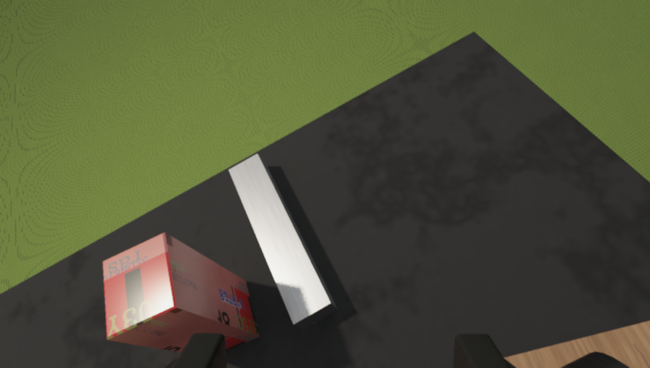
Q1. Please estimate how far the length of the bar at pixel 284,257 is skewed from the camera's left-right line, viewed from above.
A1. 64°

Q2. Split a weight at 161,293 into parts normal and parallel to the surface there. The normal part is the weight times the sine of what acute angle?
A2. 90°

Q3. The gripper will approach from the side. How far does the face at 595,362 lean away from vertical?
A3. 21°

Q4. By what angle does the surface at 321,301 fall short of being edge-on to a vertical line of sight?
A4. 89°

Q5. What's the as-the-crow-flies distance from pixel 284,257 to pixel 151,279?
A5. 3.2 inches

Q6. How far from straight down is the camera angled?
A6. 32°

